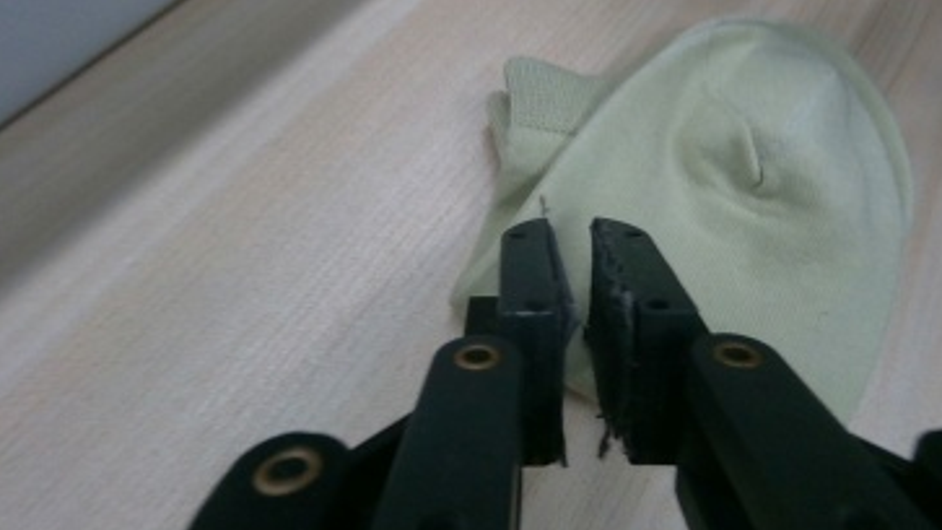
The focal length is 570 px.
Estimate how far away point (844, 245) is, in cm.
11.6
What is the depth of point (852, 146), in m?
0.125
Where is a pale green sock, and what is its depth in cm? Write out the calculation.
Pixel: (735, 151)
Edges: (504, 128), (899, 246)
Size in the image = √((899 − 504)² + (246 − 128)²) = 412 px
Physical size ≈ 9.0 cm
Depth = focal length × physical size / size in the image = 570 × 9.0 / 412 = 12.5 cm
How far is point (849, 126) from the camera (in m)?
0.128
